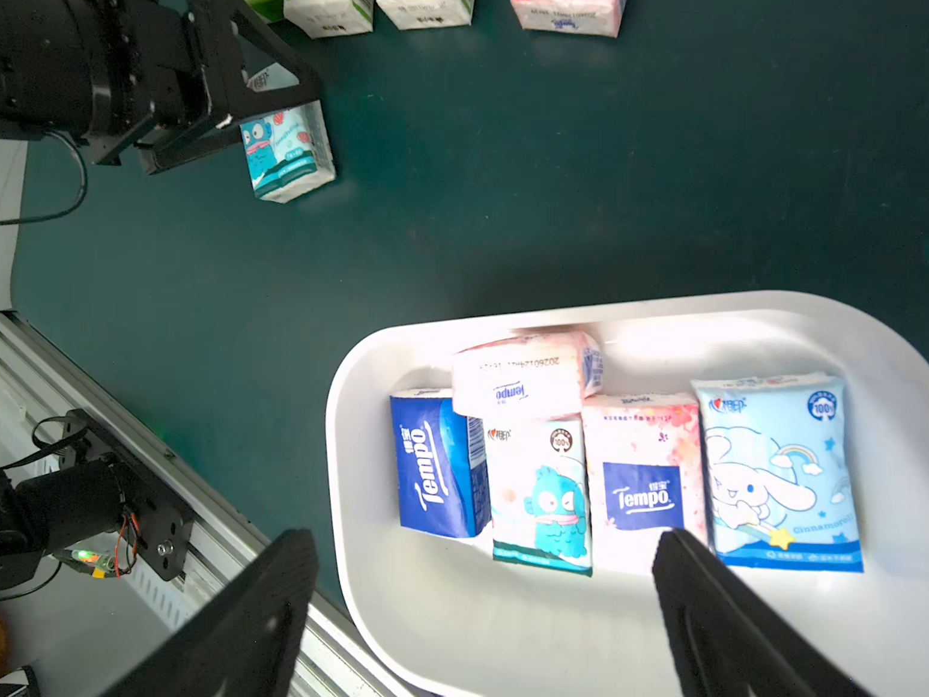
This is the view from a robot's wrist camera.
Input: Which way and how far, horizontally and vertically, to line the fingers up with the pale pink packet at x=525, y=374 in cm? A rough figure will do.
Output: Needs 2 centimeters right and 0 centimeters up to point at the pale pink packet at x=525, y=374.
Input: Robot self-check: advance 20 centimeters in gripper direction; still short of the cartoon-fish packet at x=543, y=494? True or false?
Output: false
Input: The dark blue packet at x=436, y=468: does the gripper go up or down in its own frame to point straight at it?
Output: In the end effector's frame, the vertical direction toward the dark blue packet at x=436, y=468 is down.
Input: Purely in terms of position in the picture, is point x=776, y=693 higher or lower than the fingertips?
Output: In the picture, point x=776, y=693 appears lower than the fingertips.
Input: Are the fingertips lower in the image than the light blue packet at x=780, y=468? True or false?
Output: True.
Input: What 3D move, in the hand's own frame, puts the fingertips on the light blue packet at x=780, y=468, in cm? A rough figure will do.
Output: In the end effector's own frame, reaching the light blue packet at x=780, y=468 takes a move of 12 centimeters right, 3 centimeters down and 6 centimeters forward.
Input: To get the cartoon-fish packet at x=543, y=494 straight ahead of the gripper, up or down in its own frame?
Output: For pointing at the cartoon-fish packet at x=543, y=494, the required vertical shift in the gripper's frame is down.
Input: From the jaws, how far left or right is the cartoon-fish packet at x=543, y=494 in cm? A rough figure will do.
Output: Looks like 3 centimeters right.
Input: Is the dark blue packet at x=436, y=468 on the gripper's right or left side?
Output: The answer is left.
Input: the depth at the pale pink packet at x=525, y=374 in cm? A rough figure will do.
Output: I'd say 16 centimeters.
